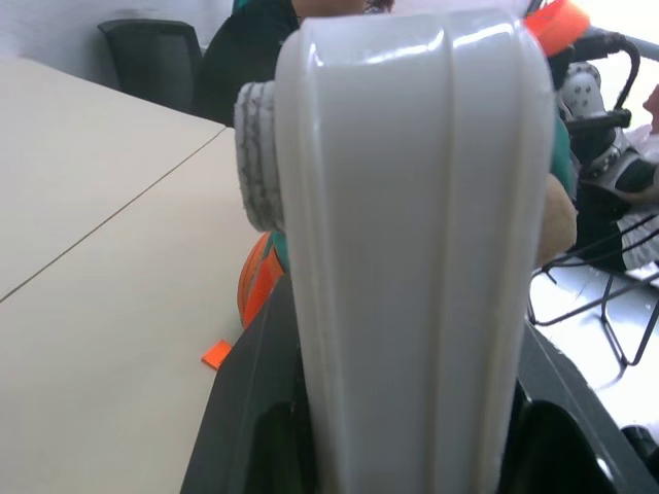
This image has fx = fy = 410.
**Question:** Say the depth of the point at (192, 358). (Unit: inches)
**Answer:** 11.7in

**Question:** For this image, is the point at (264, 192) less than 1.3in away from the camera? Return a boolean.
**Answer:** False

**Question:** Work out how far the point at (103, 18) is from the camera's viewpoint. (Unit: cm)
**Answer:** 93.4cm

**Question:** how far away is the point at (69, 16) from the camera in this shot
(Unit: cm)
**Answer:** 86.3cm

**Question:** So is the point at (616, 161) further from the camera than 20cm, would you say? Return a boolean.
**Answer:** True

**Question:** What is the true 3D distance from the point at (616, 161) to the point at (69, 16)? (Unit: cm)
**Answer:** 104.9cm

